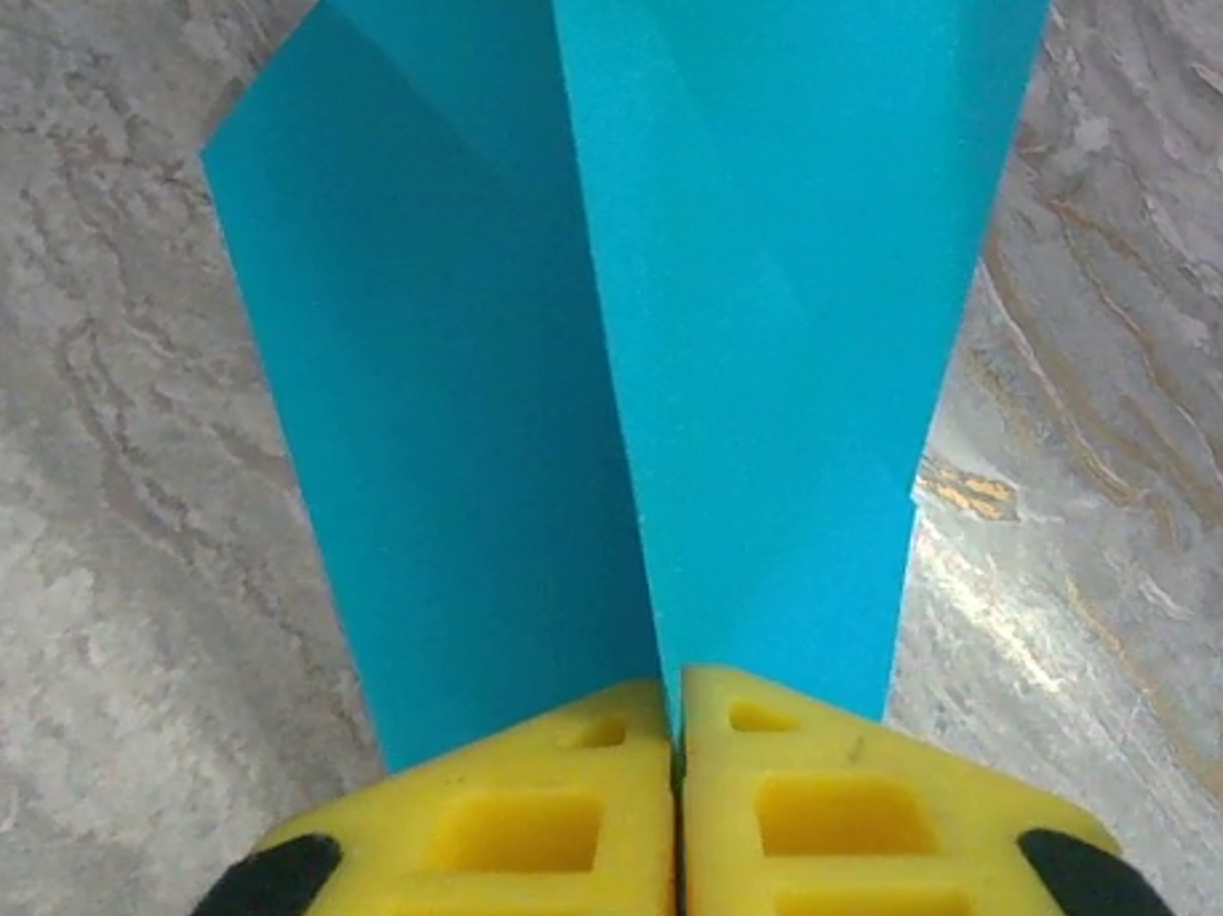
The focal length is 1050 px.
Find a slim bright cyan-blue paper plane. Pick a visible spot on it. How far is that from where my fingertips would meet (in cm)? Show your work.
Where the fingertips would meet: pixel (680, 724), depth ~ 9.3 cm
Slim bright cyan-blue paper plane: pixel (548, 495), depth ~ 11.3 cm
Forward = object depth - fingertip depth = 11.3 - 9.3 = 2.0 cm
Right of the fingertips ~ -1.4 cm
Down from the fingertips ~ -1.7 cm
Total distance = sqrt(forward**2 + right**2 + down**2) = sqrt(2.0**2 + (-1.4)**2 + (-1.7)**2) = 3.0 cm
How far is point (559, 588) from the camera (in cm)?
11.0
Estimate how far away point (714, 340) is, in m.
0.105
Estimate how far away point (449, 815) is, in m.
0.069
